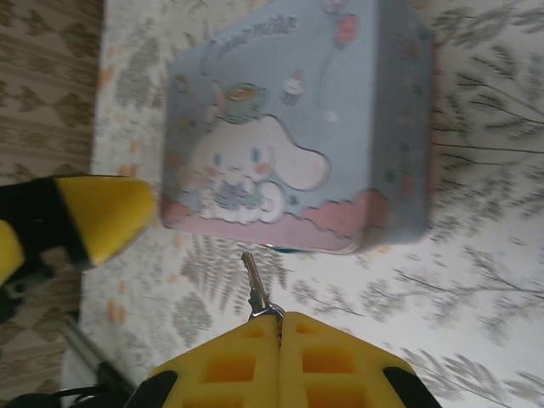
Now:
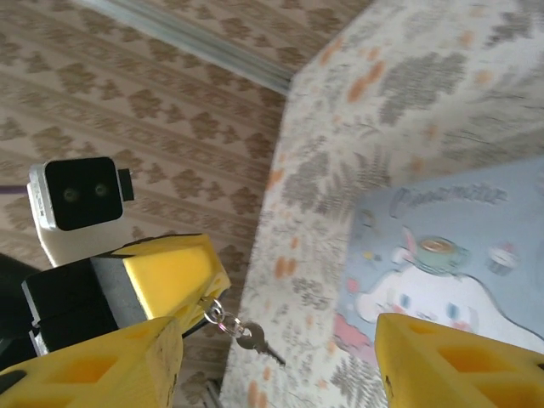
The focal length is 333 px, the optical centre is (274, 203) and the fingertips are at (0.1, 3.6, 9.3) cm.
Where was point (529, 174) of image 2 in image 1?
out of view
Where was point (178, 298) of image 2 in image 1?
out of view
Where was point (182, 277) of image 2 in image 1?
out of view
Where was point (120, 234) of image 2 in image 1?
out of view
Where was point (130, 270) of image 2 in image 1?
out of view
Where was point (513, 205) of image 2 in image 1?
[302, 29]
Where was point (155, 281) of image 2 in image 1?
out of view
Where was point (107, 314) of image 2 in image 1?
out of view
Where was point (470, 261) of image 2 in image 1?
[268, 99]
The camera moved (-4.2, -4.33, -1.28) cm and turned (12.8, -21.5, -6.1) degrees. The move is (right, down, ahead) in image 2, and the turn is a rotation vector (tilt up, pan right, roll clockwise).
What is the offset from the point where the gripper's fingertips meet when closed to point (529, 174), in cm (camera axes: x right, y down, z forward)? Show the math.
Match in image 1: out of view, so can't triangulate
Estimated depth ~ 16.4 cm
Right of the camera ~ 12.7 cm
Down from the camera ~ -1.5 cm
Offset = (right, down, depth) - fingertips = (12.7, -1.5, 16.4) - (0.1, 3.6, 9.3) = (12.6, -5.1, 7.1) cm
Would closing now pinch that exact spot? no
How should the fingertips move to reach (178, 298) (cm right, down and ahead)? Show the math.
Match in image 1: out of view, so can't triangulate
Estimated depth ~ 14.9 cm
Right of the camera = (x - centre x) * depth / focal length = (178 - 274) * 14.9 / 333 = -4.3 cm
Down from the camera = (y - centre y) * depth / focal length = (298 - 203) * 14.9 / 333 = 4.3 cm
Offset = (right, down, depth) - fingertips = (-4.3, 4.3, 14.9) - (0.1, 3.6, 9.3) = (-4.4, 0.7, 5.6) cm
Would closing now pinch that exact spot? no
